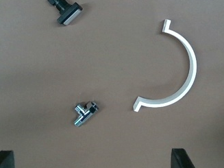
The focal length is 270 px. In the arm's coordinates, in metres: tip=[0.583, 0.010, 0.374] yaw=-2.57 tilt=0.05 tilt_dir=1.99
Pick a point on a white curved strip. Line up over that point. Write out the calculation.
White curved strip: at (193, 67)
Spot straight below the gripper: (107, 59)
Offset right in the image ≈ 0.172 m
Offset up in the image ≈ -0.019 m
Image right, in the arm's axes = (cos(yaw), sin(yaw)) = (cos(-2.57), sin(-2.57)) = (-0.841, -0.541)
Image up, in the arm's axes = (-sin(yaw), cos(yaw)) = (0.541, -0.841)
Move = offset right × image right + offset up × image up = 0.172 × (-0.841, -0.541) + (-0.019) × (0.541, -0.841) = (-0.155, -0.077) m
Target = tip + move = (0.583, 0.010) + (-0.155, -0.077) = (0.428, -0.067) m
Length of the move = √((-0.155)² + (-0.077)²) = 0.173 m
Already lined up (within 0.02 m)? 0.173 ≥ 0.02, so no
